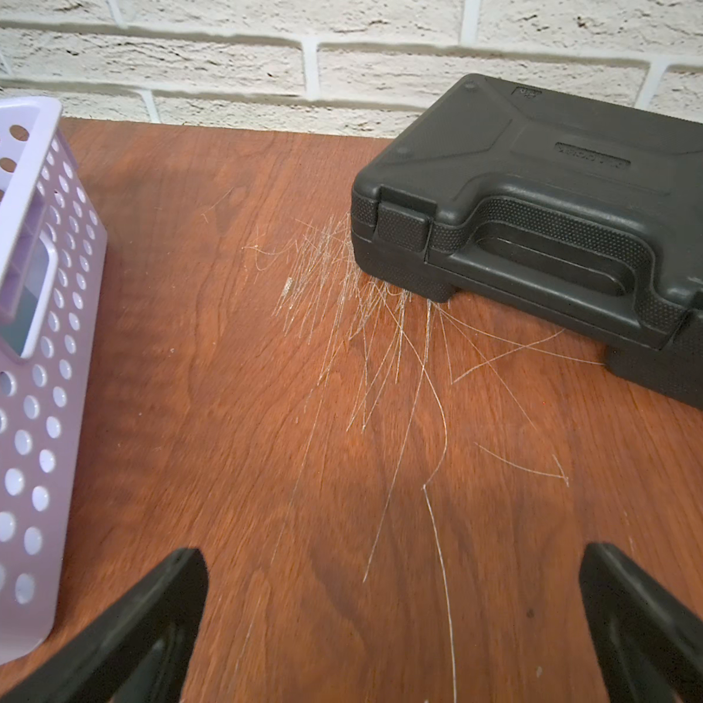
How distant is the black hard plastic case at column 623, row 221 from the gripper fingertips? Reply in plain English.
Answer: Right now, the black hard plastic case at column 623, row 221 is 17.7 cm from the gripper tips.
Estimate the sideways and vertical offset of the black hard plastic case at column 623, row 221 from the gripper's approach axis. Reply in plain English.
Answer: To center the black hard plastic case at column 623, row 221 on the tool axis, the gripper moves 10.5 cm to the right and 5.4 cm up.
